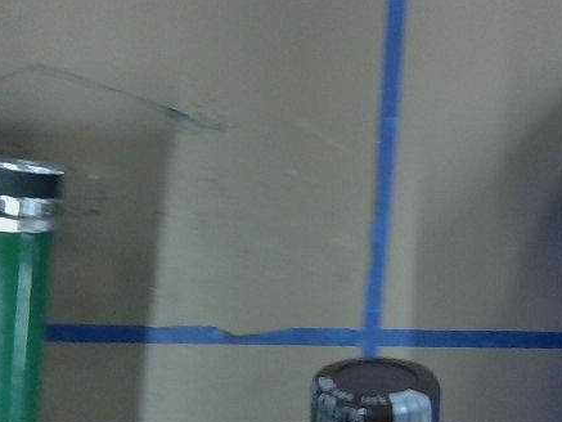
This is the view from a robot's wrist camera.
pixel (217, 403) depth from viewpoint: 0.322 meters
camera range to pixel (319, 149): 0.306 meters
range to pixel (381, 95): 0.303 meters
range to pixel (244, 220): 0.310 meters
